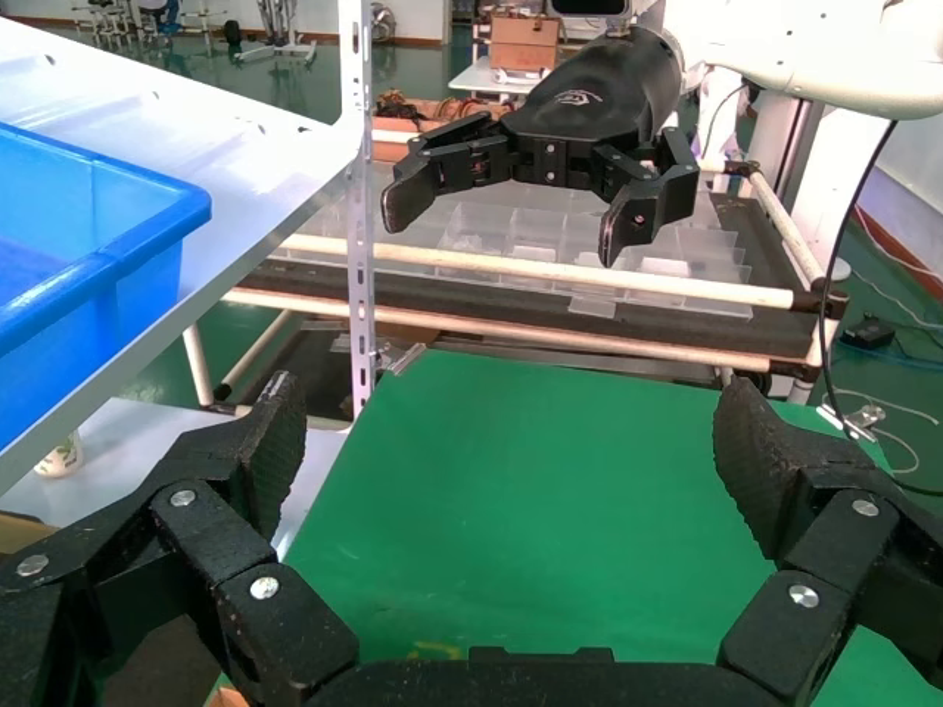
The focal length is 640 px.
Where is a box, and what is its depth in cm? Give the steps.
Location: (522, 36)
Endpoints: (491, 42), (557, 44)
Size in the image = √((557 − 491)² + (44 − 42)²) = 66 px
Real size ≈ 34.1 cm
Depth = focal length × real size / size in the image = 640 × 34.1 / 66 = 330.7 cm
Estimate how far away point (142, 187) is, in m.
0.340
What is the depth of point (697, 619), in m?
0.522
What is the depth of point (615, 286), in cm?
97.8
